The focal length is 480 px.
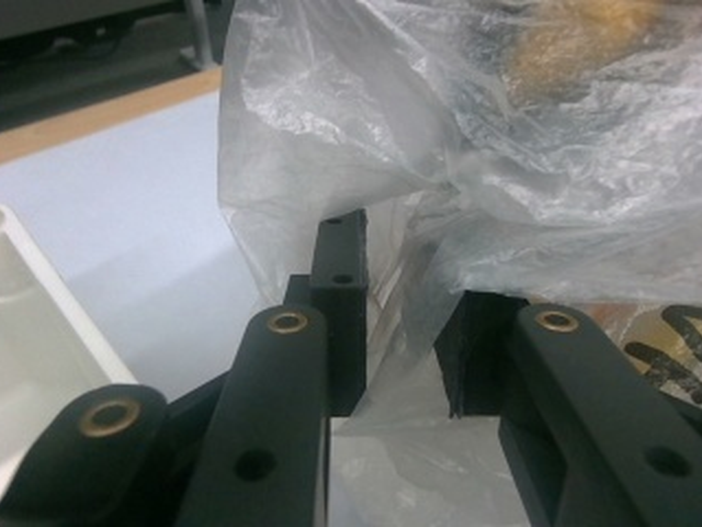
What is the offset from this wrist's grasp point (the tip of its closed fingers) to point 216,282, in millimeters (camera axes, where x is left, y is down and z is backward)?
(75, 14, -133)

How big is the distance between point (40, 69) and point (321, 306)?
2.021 m

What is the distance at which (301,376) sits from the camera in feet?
0.213

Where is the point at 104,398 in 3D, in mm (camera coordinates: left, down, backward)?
(33, 18, -64)

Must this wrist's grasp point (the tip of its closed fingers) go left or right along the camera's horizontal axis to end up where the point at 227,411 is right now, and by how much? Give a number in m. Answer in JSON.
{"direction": "left", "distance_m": 0.023}

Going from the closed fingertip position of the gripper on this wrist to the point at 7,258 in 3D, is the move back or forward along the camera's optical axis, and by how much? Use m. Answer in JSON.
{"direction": "forward", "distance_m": 0.043}

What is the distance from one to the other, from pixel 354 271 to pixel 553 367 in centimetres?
3.8

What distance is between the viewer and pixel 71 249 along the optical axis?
0.817 feet

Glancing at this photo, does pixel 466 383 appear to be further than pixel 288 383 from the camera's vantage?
Yes

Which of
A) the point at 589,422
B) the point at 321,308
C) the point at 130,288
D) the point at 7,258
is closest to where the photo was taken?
the point at 589,422

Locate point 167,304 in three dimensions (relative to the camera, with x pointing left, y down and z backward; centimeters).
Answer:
(8.7, 1.9, -22.9)

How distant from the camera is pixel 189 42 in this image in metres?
1.871

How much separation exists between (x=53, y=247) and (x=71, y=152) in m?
0.087

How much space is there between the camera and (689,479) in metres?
0.046

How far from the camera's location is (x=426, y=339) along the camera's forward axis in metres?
0.092

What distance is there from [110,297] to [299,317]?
0.607ft

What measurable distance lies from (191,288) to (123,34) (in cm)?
200.1

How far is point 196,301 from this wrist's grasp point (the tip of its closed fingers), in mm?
150

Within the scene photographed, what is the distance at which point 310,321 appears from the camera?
0.252 ft

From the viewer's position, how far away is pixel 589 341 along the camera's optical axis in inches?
2.75

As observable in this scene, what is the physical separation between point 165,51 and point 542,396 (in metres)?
2.067

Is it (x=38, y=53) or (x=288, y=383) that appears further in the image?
(x=38, y=53)

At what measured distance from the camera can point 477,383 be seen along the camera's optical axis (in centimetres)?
8.5

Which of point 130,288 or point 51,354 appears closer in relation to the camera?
point 51,354

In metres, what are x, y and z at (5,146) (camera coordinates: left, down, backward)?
(0.238, -0.081, -0.332)

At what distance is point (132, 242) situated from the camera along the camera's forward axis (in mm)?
255

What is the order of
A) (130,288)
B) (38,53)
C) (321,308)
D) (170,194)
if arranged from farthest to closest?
(38,53)
(170,194)
(130,288)
(321,308)
